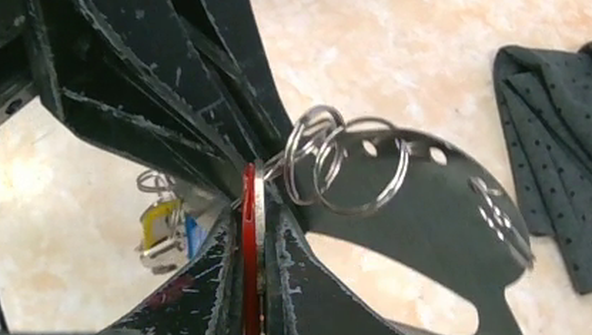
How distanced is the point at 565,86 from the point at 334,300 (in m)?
0.516

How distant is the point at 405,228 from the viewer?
0.143m

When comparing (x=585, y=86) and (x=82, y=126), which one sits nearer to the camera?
(x=82, y=126)

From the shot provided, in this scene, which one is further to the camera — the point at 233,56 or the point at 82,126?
the point at 82,126

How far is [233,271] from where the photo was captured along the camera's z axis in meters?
0.101

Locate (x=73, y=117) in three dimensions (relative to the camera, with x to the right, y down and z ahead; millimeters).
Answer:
(-65, -15, 178)

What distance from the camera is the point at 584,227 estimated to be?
516 millimetres

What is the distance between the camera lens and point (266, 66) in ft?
0.534

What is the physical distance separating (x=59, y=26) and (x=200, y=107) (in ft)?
0.127

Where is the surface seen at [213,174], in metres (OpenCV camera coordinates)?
(-0.024, 0.002, 0.178)

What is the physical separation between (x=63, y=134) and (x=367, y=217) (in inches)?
13.97

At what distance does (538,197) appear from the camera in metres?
0.525

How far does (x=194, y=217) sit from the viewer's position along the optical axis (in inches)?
8.84

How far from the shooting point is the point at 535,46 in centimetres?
62.2

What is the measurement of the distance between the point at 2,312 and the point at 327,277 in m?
0.351

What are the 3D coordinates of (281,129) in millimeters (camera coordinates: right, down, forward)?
(-4, -11, 167)

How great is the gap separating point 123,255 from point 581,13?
54.0cm

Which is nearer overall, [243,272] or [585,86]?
[243,272]

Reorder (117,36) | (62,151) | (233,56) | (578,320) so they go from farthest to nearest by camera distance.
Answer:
(578,320), (62,151), (233,56), (117,36)

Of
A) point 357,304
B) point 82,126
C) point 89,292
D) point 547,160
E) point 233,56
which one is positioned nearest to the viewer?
point 357,304

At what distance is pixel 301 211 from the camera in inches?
5.86

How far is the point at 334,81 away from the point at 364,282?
17.5 centimetres

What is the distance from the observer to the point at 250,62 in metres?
0.159
